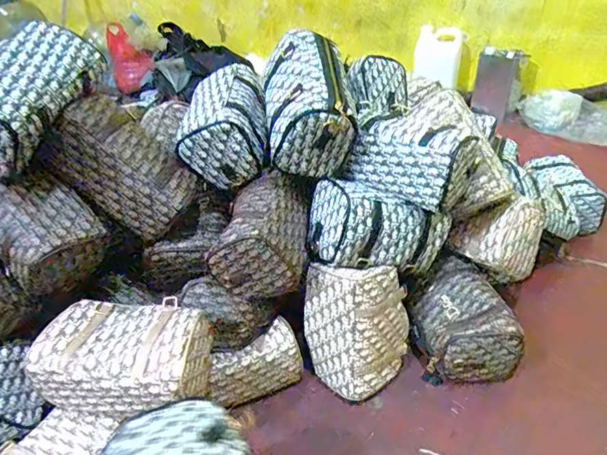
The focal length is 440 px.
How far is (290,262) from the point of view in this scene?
674mm

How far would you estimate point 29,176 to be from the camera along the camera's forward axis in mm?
715

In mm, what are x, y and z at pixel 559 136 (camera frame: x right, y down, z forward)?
(1075, -380, 1834)

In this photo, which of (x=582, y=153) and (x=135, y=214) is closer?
(x=135, y=214)

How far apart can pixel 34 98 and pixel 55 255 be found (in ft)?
0.778

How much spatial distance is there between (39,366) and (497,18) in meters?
2.184

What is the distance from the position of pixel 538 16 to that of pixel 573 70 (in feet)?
0.934

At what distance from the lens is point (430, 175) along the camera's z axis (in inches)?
26.72

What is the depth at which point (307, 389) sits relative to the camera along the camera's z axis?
2.613 feet

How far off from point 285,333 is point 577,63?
1.944m

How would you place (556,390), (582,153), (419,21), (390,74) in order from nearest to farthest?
(556,390), (390,74), (582,153), (419,21)

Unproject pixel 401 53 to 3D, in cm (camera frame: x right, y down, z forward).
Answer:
(54.3, -96.2, 241.7)

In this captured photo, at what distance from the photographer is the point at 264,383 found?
2.498 ft

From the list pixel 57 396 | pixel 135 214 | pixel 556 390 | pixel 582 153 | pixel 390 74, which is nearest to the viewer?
pixel 57 396

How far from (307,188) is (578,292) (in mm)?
678

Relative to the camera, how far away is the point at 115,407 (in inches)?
24.14

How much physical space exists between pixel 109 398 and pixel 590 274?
40.41 inches

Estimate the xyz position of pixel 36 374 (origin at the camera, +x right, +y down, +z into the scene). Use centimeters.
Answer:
(-38.0, 20.9, 62.2)

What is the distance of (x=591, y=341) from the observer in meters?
0.894

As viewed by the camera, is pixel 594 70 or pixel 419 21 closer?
pixel 594 70

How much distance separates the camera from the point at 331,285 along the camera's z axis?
71.5 centimetres

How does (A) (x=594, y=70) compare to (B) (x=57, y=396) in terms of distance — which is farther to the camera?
(A) (x=594, y=70)

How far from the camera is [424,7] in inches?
85.57
